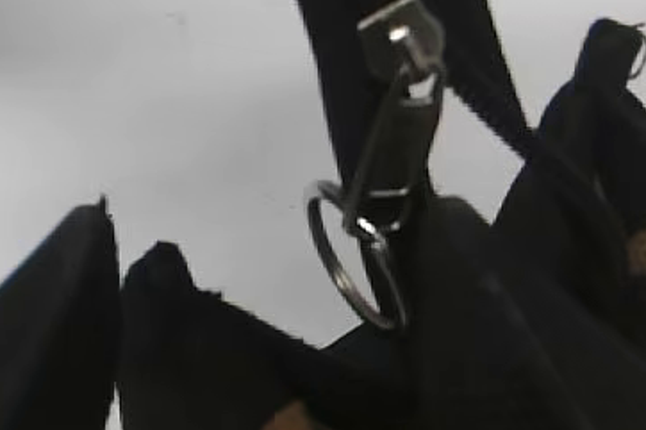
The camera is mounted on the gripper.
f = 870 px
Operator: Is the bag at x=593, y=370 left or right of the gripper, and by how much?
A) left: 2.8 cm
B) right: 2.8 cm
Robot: B)
